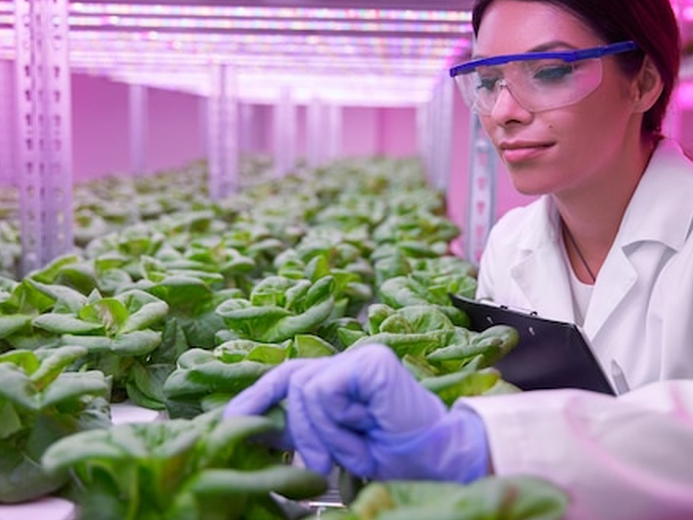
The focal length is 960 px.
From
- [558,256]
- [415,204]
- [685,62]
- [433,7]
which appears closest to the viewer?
[558,256]

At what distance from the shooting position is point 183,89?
11.2 metres

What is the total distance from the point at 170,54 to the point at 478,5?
151 inches

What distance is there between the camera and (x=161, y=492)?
1181 mm

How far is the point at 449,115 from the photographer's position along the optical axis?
6.22 meters

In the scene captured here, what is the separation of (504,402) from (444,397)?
222 mm

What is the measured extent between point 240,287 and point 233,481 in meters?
1.73

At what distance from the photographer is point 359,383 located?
125cm

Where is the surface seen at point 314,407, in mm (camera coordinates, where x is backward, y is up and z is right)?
(-1270, -195, -43)

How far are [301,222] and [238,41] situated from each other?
923 mm

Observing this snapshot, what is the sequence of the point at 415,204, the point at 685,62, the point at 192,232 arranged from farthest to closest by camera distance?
the point at 685,62 > the point at 415,204 > the point at 192,232

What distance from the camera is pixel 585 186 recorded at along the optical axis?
2046mm

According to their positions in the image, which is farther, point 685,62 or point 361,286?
point 685,62

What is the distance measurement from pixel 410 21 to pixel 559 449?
2.49 m

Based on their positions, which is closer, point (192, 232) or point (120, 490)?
point (120, 490)

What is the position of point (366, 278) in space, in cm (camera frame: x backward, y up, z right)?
(-300, -6, 6)

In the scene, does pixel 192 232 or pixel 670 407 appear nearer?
pixel 670 407

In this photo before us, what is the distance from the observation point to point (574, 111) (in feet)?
6.11

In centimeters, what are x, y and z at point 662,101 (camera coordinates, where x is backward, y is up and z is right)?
(-214, 36, 71)

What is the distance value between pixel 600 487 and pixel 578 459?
0.15 feet

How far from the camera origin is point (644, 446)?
127 cm

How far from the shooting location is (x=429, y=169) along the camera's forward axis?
962 cm

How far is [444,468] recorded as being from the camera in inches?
48.9
